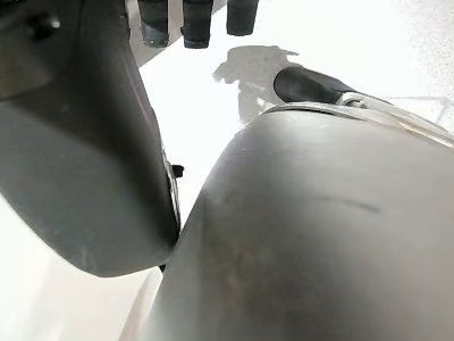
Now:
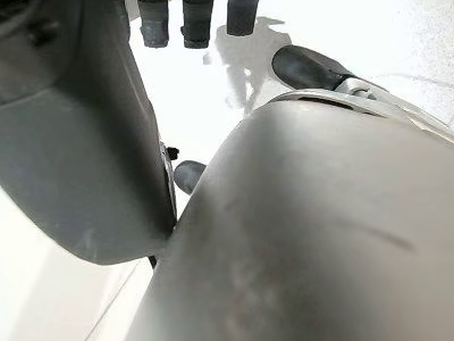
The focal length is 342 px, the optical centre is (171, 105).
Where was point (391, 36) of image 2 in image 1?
[383, 47]
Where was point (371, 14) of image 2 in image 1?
[359, 29]
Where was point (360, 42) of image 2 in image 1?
[354, 57]
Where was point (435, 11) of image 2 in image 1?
[420, 17]
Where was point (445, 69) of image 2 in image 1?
[444, 69]
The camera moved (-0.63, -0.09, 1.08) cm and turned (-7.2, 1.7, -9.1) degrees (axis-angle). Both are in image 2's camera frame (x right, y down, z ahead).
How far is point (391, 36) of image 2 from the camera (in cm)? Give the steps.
Match in image 1: (383, 47)
Lens distortion: small
Without the rotation = (383, 47) rotated by (7.2, -1.7, 9.1) degrees = (384, 37)
Disparity in x = 384 - 391 = -7 px, too small to triangulate
Depth by eye: about 61.7 cm
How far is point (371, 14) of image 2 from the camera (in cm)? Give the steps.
Match in image 1: (359, 29)
Lens distortion: small
Without the rotation = (359, 29) rotated by (7.2, -1.7, 9.1) degrees = (365, 15)
Disparity in x = 365 - 371 = -6 px, too small to triangulate
Depth by eye: about 61.5 cm
